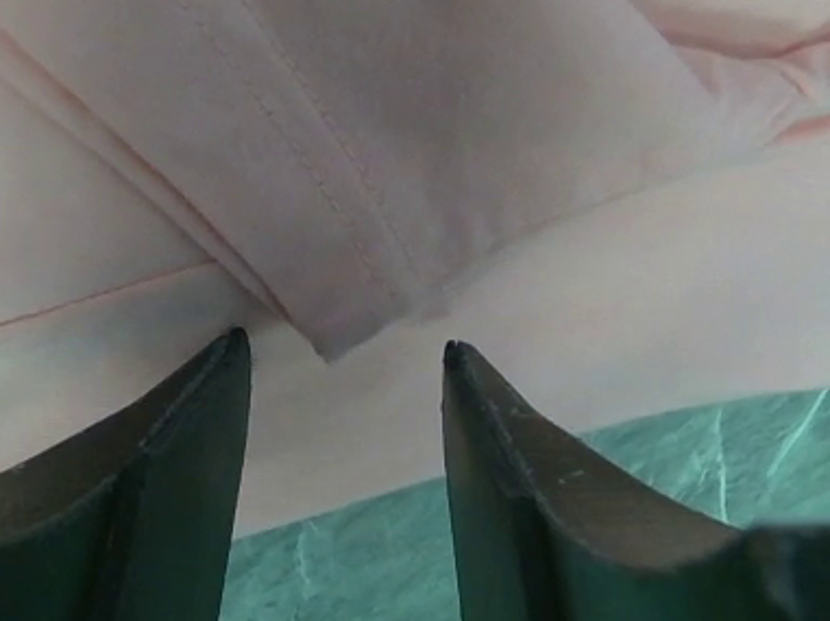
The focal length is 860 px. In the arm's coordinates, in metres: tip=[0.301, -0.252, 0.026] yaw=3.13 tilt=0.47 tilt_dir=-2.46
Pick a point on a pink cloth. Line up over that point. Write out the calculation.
Pink cloth: pixel (338, 11)
Going straight down, the gripper lands at: (333, 337)
Offset right in the picture ≈ 0.004 m
Offset up in the picture ≈ 0.057 m
Picture right, in the arm's axes = (cos(yaw), sin(yaw)) = (cos(3.13), sin(3.13)) = (-1.000, 0.012)
Picture up, in the arm's axes = (-sin(yaw), cos(yaw)) = (-0.012, -1.000)
Move = offset right × picture right + offset up × picture up = 0.004 × (-1.000, 0.012) + 0.057 × (-0.012, -1.000) = (-0.005, -0.057) m
New position = tip + move = (0.301, -0.252) + (-0.005, -0.057) = (0.296, -0.309) m
Length of the move = √((-0.005)² + (-0.057)²) = 0.057 m
Lined up already (within 0.02 m)? 0.057 ≥ 0.02, so no
